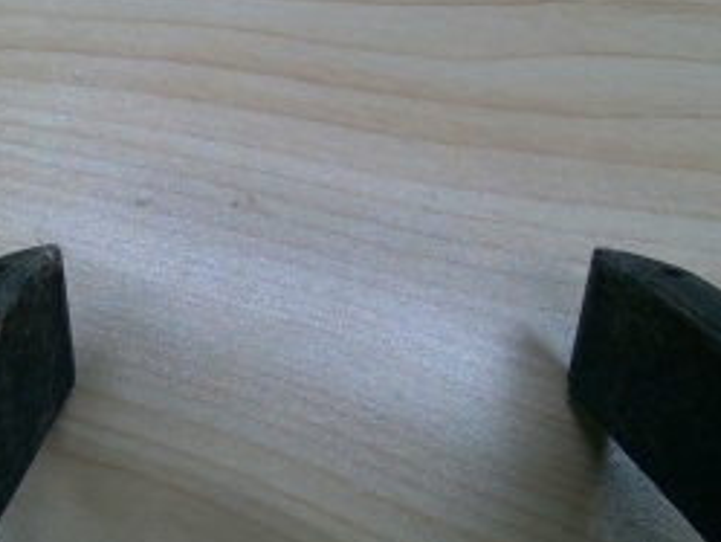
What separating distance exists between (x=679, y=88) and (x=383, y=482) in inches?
4.06

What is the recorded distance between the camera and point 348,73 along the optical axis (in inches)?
5.13

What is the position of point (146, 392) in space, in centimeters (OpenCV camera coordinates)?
(-3.4, 1.9, 9.6)

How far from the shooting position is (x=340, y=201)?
116 millimetres

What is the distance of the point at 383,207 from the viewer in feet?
0.38

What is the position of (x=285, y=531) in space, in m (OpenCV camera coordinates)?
(-0.011, 0.038, 0.090)

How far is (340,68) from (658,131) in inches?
2.54

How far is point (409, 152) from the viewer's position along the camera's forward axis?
0.404 feet

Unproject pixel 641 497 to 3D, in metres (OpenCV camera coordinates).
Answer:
(0.041, 0.034, 0.101)

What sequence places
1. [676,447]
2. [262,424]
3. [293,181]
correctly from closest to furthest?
[676,447] → [262,424] → [293,181]

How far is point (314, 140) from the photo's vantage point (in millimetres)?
122

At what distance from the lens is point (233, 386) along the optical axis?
0.323 ft

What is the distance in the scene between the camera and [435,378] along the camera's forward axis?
4.09 inches

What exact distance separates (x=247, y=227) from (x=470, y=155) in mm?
46

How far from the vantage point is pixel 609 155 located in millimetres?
129

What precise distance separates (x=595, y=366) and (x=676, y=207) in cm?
5.0

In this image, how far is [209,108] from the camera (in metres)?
0.12

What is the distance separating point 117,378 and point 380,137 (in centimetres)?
6.7

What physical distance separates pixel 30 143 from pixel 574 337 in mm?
105

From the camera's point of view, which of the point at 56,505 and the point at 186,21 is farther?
the point at 186,21

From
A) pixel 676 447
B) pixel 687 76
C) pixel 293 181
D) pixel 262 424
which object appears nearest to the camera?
pixel 676 447

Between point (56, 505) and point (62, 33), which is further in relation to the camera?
point (62, 33)

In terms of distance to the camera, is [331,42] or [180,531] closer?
[180,531]
